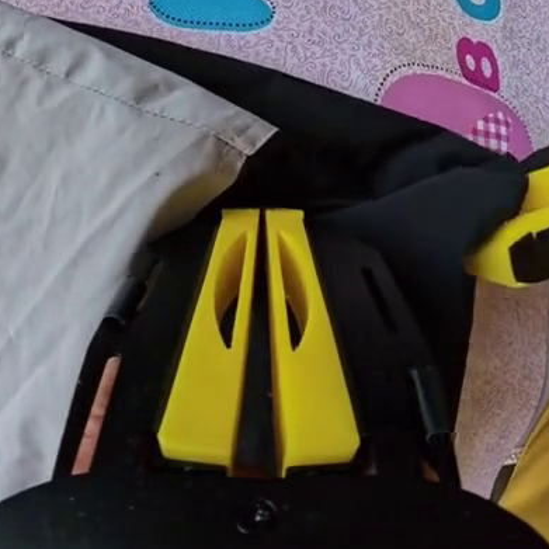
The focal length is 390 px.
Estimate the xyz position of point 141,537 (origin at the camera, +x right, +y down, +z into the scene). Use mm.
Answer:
(-18, 38, 48)

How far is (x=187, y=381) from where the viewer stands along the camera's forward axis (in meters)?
0.07

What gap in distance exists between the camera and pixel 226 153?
0.487 ft

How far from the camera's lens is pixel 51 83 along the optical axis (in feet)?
0.44

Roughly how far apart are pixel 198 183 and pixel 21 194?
77 mm

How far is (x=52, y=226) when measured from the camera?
14.4cm

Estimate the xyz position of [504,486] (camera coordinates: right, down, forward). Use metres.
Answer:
(0.211, 0.199, 0.302)

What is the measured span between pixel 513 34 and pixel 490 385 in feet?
0.90

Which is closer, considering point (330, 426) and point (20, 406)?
point (330, 426)

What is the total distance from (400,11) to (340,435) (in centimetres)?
27.4

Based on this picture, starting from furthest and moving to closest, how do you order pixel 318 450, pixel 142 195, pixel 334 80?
pixel 334 80, pixel 142 195, pixel 318 450

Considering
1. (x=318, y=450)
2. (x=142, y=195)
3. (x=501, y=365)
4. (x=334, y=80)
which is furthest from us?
(x=501, y=365)

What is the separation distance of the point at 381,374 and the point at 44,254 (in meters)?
0.14

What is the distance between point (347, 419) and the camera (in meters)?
0.07

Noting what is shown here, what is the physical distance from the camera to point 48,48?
0.13m

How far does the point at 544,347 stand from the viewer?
277 mm

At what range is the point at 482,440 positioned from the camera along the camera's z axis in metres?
0.28

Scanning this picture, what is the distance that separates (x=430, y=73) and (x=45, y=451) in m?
0.31

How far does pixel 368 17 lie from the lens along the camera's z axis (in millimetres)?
223

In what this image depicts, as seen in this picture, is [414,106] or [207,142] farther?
[414,106]

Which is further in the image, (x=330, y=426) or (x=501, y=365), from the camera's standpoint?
(x=501, y=365)

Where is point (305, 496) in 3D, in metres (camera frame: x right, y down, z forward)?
(0.005, 0.033, 0.054)

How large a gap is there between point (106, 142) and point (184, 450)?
0.408 feet
